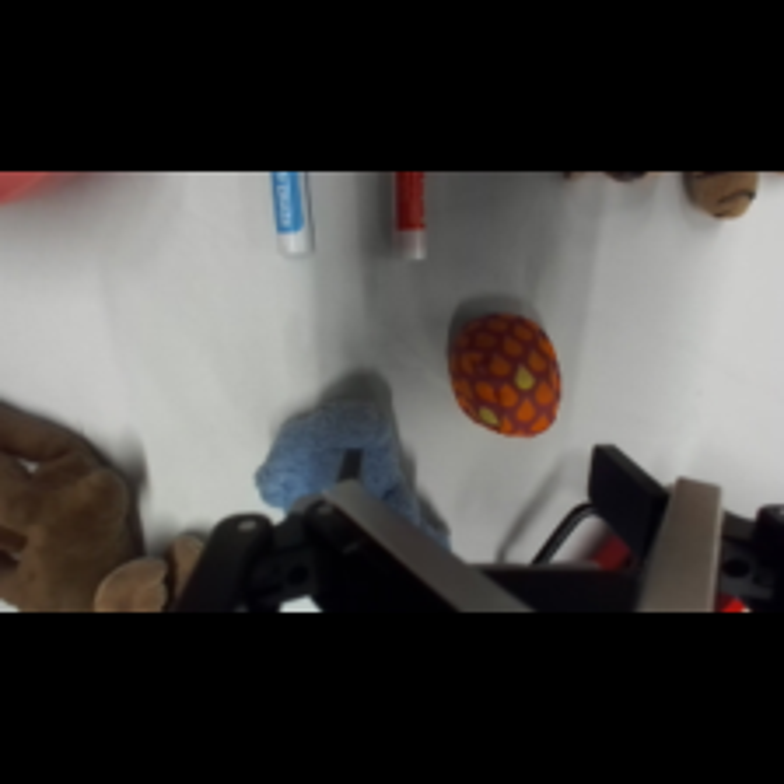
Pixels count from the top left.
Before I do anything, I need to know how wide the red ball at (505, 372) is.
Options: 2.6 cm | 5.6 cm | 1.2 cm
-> 5.6 cm
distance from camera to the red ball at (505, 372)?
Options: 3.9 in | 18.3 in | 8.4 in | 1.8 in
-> 8.4 in
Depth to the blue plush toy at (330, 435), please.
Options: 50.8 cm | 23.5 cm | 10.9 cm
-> 23.5 cm
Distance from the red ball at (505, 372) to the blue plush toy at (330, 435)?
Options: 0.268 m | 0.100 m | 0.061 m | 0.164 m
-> 0.100 m
